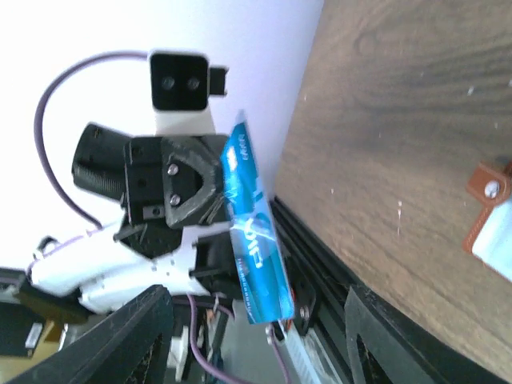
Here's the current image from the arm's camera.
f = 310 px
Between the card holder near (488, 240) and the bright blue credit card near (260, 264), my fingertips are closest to the bright blue credit card.
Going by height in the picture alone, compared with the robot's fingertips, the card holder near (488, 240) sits higher.
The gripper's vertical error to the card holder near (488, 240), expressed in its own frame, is 0.043 m down.
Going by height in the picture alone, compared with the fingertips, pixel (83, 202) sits higher.
